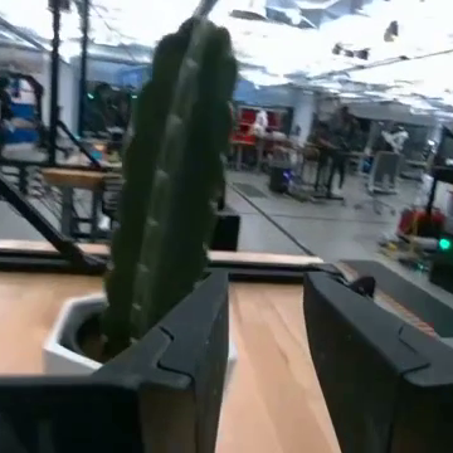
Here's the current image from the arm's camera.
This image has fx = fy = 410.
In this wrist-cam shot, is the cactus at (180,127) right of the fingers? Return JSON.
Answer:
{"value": false}
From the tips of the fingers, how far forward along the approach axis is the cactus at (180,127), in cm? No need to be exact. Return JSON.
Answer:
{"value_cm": 14}
